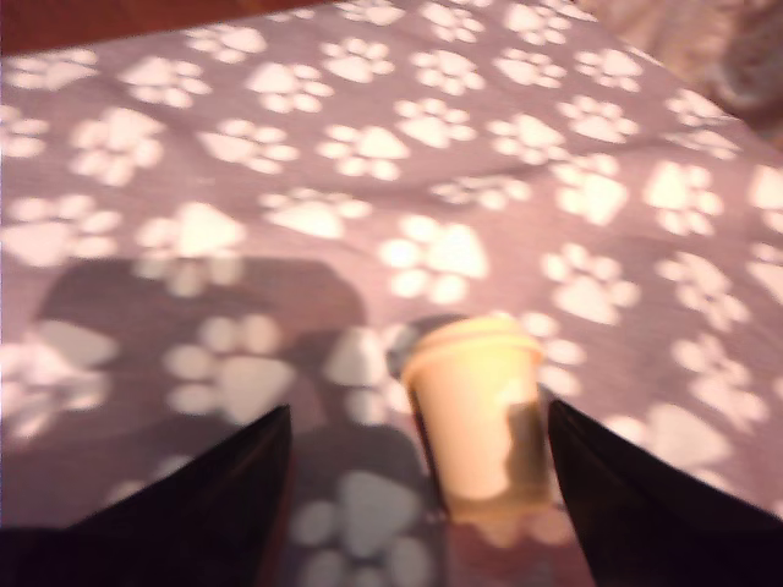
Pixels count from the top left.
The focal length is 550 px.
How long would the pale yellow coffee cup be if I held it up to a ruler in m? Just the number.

0.046

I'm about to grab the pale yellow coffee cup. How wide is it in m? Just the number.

0.028

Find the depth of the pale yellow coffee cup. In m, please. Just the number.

0.130

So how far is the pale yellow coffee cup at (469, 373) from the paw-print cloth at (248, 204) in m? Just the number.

0.096

